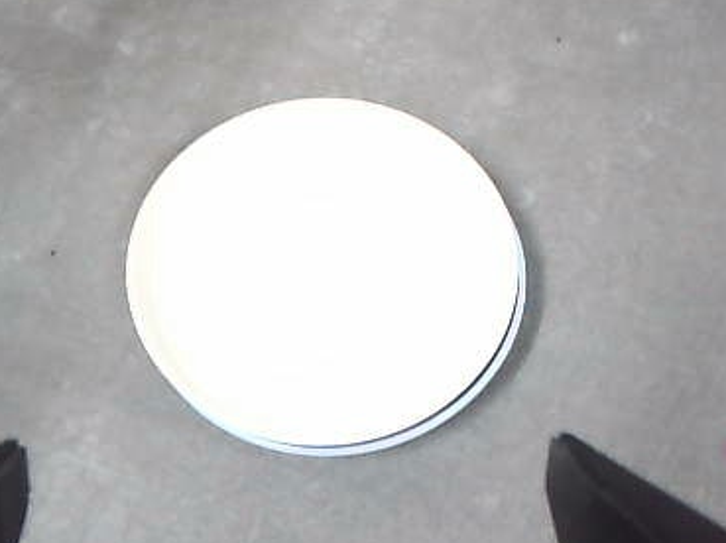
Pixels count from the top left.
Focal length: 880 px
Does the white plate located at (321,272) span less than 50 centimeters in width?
Yes
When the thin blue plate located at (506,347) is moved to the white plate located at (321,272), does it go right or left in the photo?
Left
